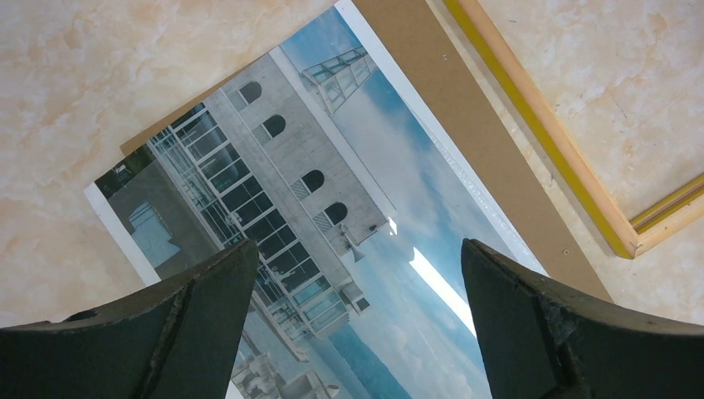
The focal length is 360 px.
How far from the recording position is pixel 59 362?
52mm

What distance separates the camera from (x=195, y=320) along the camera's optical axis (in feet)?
0.303

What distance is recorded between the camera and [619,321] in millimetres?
65

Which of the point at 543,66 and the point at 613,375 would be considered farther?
the point at 543,66

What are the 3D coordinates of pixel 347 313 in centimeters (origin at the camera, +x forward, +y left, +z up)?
(31.8, 0.9, -10.1)

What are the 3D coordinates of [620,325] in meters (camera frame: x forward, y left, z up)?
(0.062, -0.046, -0.022)

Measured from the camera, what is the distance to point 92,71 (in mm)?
330

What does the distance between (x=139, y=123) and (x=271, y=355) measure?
0.799 ft

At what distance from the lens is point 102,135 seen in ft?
1.079

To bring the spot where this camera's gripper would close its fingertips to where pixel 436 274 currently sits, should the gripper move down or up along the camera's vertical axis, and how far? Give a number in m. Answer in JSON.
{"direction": "down", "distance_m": 0.047}

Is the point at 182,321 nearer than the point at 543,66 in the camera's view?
Yes

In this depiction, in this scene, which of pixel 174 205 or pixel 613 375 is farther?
pixel 174 205

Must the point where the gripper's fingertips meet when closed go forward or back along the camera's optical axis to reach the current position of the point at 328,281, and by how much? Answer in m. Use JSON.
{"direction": "forward", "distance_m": 0.170}

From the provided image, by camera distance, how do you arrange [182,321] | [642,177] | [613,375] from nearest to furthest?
[613,375], [182,321], [642,177]

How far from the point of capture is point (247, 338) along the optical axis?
0.322 meters

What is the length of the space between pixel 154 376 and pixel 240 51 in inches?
12.23

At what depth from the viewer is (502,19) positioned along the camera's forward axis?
318mm

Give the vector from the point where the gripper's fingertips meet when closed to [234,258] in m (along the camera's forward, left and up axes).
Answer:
(-0.028, 0.042, 0.000)

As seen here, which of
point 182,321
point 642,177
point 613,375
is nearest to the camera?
point 613,375

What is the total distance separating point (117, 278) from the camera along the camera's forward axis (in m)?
0.327

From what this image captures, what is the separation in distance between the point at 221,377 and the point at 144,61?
324 mm

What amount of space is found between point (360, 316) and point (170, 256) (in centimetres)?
18.1

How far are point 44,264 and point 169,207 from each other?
0.132 metres

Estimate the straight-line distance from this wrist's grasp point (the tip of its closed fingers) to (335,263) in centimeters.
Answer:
17.5

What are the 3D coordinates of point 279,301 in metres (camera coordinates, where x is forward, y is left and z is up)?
(0.321, 0.070, -0.091)

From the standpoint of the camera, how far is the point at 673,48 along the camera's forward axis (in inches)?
12.29

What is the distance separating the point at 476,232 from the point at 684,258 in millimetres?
182
